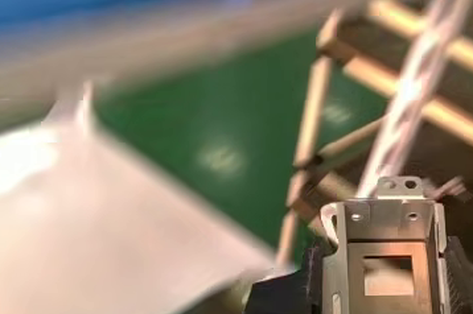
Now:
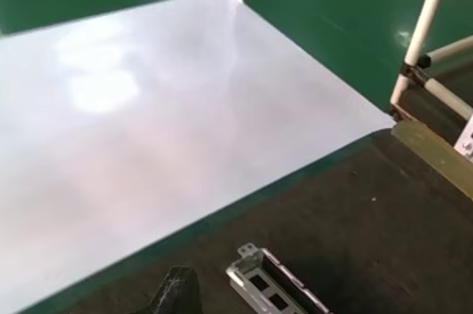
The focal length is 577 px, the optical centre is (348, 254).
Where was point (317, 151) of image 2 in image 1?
[170, 299]
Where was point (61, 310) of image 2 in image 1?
out of view
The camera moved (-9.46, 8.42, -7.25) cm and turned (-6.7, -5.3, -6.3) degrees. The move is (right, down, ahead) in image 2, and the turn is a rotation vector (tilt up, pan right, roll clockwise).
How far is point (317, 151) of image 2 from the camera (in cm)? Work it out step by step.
Same point in image 1: (170, 299)
Lens distortion: small
Corrected for the turn = (170, 299) rotated by (6.7, 5.3, 6.3) degrees = (227, 215)
Shift in x = 227 - 317 = -90 px
Pixels from centre = 227 - 348 = -121 px
Depth = (focal length * move right - pixels from centre * move ahead) / shift = (577 * (-9.46) - (-121) * (-7.25)) / (-90) = (-5458.42 - 877.25) / (-90) = -6335.67 / (-90) = 70.4 cm
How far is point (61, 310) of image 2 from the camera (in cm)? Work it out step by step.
Same point in image 1: out of view, so can't triangulate
Depth ≈ 36.2 cm
